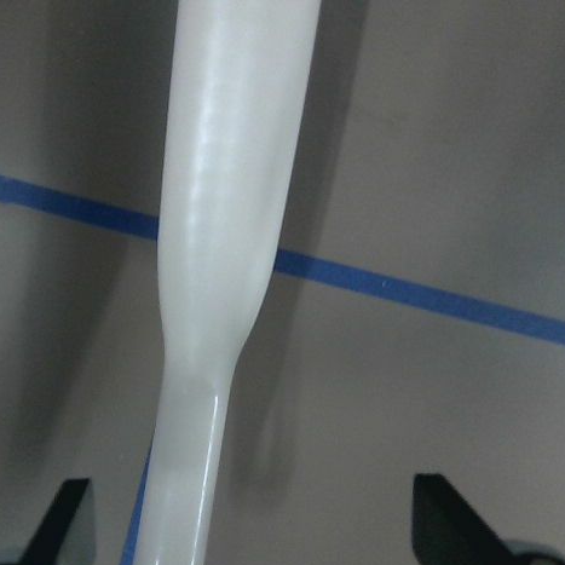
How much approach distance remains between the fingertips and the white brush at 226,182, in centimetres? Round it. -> Something like 1 centimetre.
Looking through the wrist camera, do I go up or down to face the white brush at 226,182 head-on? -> Looks like up.
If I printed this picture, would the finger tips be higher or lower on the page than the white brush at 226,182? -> The finger tips are lower in the picture.
